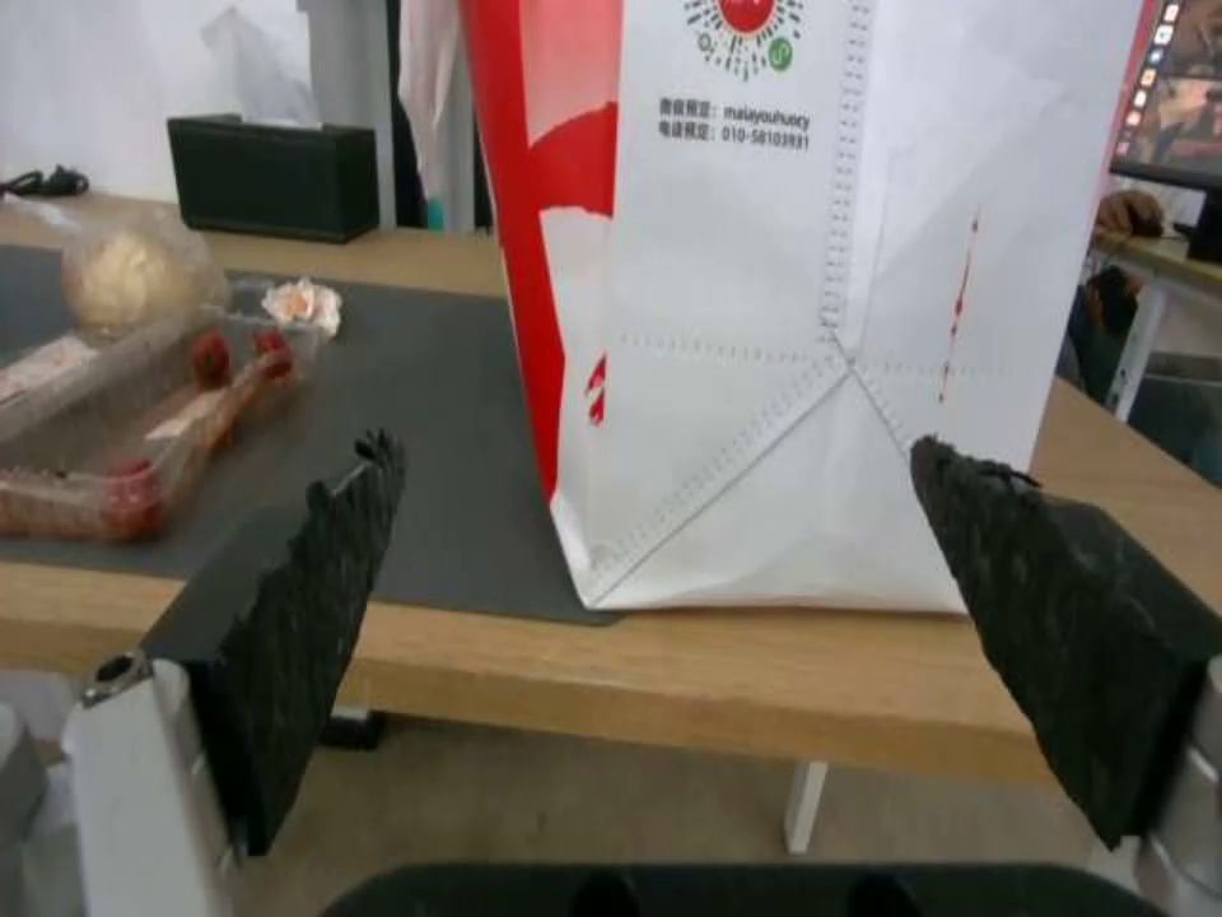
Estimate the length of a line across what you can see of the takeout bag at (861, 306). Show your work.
Physical size: about 23.9 cm
Opposite edges: (512, 306), (1068, 306)
Size in pixels = 1068 - 512 = 556 px
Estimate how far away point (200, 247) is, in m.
0.49
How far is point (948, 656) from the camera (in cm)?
28.6
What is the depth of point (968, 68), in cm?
22.4
